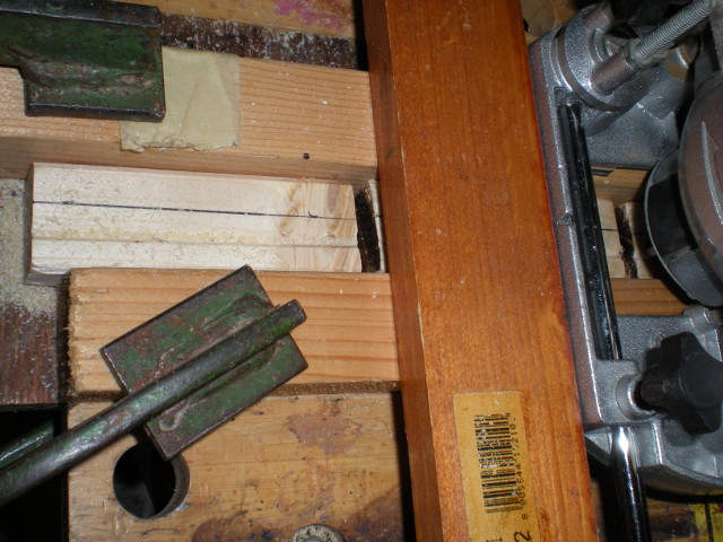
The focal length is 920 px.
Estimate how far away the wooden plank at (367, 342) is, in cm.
34.0
